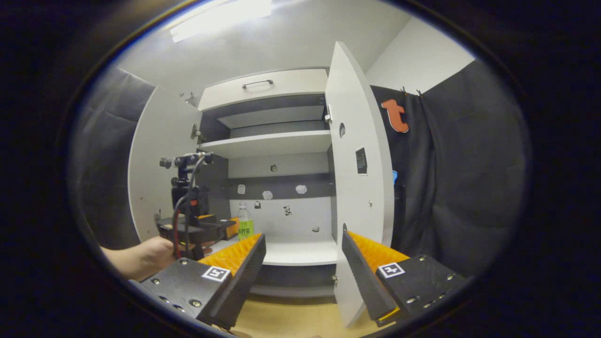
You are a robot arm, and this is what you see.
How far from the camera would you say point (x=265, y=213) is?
About 69.3 centimeters.

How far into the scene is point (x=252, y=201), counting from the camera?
Depth: 69.2 centimeters.

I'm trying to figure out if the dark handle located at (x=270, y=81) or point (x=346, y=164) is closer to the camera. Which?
Closer: point (x=346, y=164)

